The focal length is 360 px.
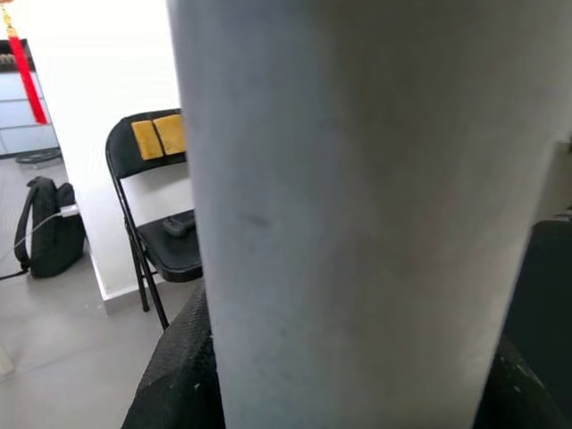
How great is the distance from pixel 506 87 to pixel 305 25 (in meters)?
0.026

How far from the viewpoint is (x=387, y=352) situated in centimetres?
5.7

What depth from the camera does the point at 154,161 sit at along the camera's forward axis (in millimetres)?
1031

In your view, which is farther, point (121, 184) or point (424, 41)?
point (121, 184)

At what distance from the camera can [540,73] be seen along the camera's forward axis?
1.77 inches

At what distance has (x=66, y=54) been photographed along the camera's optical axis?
0.927m

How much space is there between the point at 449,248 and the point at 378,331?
0.65 inches

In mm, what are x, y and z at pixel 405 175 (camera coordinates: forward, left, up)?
(47, -16, 5)

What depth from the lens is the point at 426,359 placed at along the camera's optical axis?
5.9 centimetres

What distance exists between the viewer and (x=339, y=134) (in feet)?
0.151

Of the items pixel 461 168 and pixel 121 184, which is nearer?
pixel 461 168

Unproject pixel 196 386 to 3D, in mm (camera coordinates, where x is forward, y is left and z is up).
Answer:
(60, 15, -29)

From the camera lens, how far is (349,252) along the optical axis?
51mm

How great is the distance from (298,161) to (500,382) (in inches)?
2.14

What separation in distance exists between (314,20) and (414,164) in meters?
0.022

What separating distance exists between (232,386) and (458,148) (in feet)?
0.172

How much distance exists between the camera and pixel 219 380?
6.4cm

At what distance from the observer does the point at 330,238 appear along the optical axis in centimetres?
5.1

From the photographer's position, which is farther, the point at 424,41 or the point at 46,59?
the point at 46,59

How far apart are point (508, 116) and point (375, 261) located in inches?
1.00

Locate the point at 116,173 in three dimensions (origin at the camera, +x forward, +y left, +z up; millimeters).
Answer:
(967, 456, 104)
